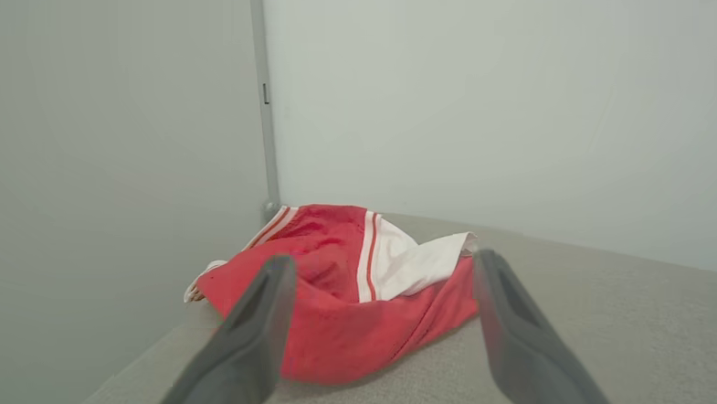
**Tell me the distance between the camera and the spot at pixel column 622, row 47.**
About 22.7 in from the camera.

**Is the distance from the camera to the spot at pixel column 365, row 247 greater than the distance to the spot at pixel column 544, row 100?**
No

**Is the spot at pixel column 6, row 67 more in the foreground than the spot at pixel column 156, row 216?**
Yes

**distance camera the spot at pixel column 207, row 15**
It's roughly 27.8 in from the lens.

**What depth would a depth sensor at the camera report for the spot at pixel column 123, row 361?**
Somewhere near 26.5 in.

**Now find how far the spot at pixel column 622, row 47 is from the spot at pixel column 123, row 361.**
It comes to 33.0 in.

